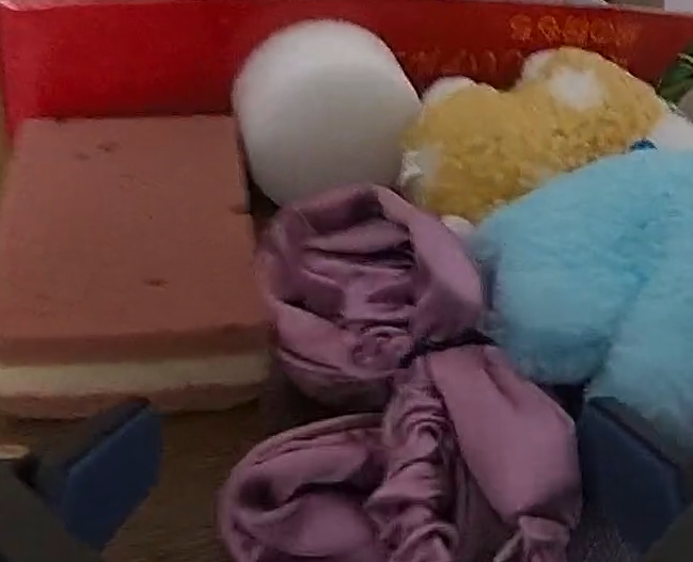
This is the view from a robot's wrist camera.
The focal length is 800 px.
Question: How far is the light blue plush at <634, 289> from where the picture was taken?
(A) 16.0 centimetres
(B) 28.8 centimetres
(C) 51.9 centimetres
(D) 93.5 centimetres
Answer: A

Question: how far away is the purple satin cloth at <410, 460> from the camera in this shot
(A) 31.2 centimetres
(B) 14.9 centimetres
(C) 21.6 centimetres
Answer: B

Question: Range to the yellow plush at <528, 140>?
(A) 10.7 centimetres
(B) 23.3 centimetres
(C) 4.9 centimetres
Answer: B

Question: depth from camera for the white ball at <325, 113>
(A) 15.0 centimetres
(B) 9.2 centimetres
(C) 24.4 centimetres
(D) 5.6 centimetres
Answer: C

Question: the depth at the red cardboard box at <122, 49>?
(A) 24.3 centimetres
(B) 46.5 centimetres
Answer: A

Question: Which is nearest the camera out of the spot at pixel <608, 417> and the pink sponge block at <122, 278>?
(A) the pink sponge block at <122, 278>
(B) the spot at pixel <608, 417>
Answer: B

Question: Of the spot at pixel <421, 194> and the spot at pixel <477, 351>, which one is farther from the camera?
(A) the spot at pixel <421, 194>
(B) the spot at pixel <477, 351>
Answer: A

